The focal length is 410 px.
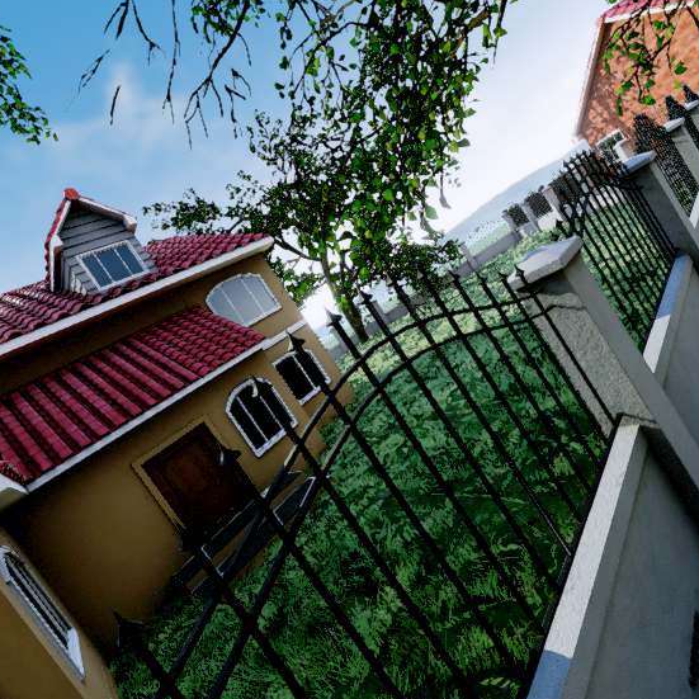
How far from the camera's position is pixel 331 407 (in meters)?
13.6

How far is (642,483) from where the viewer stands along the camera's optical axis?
105 inches

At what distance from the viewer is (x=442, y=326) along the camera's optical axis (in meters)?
17.0

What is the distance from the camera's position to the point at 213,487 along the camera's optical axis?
890 centimetres

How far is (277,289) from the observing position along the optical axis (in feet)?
45.2

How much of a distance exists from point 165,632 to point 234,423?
4.01 m

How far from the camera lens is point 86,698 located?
406 cm

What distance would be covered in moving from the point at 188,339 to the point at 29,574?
5833 millimetres

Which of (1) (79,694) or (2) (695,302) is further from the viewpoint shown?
(2) (695,302)

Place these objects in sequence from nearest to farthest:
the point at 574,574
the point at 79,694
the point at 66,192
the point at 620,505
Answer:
the point at 574,574
the point at 620,505
the point at 79,694
the point at 66,192

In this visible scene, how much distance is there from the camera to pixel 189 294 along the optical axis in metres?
12.0

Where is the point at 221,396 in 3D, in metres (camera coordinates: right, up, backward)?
(-3.01, -1.09, -9.49)

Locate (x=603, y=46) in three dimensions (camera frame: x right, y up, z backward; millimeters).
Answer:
(10856, 13024, -17302)

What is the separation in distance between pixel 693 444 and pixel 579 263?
1592 mm

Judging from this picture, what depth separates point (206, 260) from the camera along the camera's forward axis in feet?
40.9

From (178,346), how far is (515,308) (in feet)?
31.0

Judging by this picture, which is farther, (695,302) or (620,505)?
(695,302)

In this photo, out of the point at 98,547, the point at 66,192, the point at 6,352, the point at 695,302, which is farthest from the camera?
the point at 66,192

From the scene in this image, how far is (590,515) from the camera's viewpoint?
7.90ft

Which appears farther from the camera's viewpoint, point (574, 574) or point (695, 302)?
point (695, 302)

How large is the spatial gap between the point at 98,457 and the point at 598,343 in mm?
8506

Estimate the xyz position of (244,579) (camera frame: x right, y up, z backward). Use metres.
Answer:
(-1.76, -3.81, -6.80)

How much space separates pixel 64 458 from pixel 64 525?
45.8 inches
